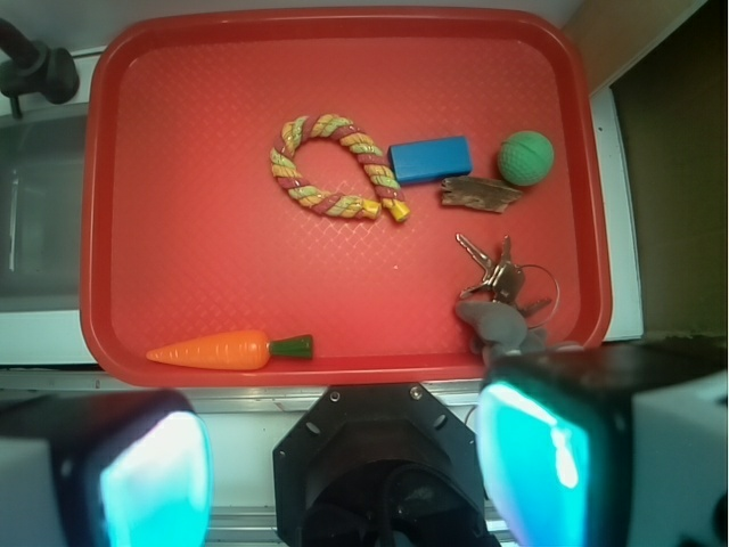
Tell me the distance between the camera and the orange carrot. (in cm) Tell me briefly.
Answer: Close to 26.5cm.
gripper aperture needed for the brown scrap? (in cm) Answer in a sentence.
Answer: I'd estimate 2.4cm.
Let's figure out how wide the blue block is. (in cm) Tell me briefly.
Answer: Around 3.1cm, I'd say.
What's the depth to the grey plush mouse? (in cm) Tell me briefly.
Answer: Roughly 25.3cm from the viewpoint.
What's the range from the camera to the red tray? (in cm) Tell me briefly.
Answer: Close to 28.8cm.
